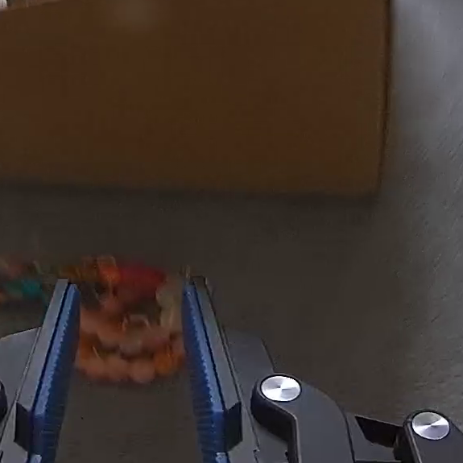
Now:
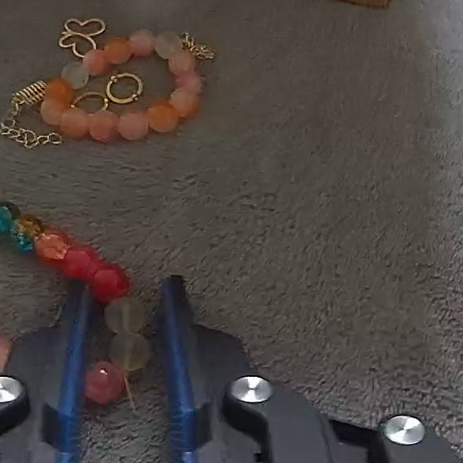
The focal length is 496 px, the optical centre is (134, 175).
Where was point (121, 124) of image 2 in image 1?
[132, 368]
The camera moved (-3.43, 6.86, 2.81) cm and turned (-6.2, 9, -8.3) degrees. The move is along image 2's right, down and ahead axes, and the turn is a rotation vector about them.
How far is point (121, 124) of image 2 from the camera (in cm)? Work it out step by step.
Match in image 1: (132, 368)
Lens distortion: too large to triangulate
Depth ≈ 15.1 cm
